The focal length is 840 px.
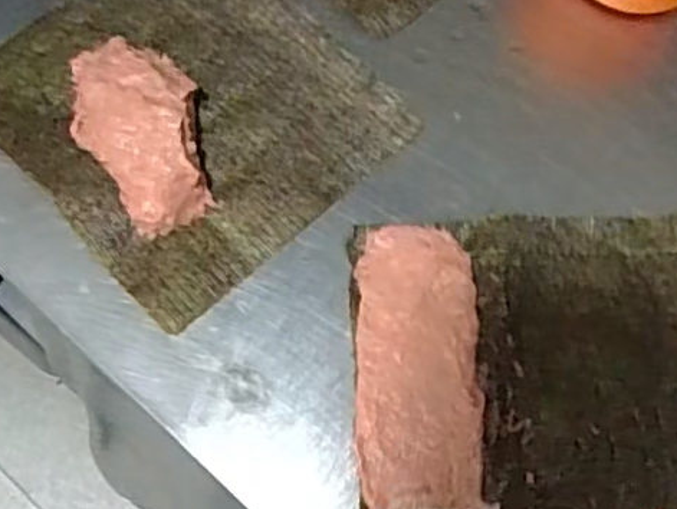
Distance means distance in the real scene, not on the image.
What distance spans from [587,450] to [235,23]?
1.000ft

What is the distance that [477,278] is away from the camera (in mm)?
451

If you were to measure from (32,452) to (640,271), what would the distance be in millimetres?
982

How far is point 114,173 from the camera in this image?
17.47 inches

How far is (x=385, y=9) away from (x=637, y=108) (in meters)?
0.15

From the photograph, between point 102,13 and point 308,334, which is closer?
point 308,334

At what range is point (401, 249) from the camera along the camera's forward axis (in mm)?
450

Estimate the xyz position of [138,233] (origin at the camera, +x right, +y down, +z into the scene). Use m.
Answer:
(-0.107, -0.011, 0.441)

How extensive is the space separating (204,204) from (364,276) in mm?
95

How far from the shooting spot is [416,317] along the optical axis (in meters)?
0.43

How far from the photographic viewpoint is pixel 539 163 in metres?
0.48

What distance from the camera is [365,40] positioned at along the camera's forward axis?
50.1 cm

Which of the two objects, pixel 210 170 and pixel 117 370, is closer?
pixel 117 370

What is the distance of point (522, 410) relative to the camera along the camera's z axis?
43.0cm

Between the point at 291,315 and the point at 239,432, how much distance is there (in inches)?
2.67

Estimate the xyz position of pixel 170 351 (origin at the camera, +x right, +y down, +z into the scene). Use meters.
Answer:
(-0.087, 0.050, 0.424)

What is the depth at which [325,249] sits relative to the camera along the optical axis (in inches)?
17.87

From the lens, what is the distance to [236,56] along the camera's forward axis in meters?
0.49

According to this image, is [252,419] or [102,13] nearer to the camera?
[252,419]

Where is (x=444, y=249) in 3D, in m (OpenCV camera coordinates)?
(0.055, -0.002, 0.449)

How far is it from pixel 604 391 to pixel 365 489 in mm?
135
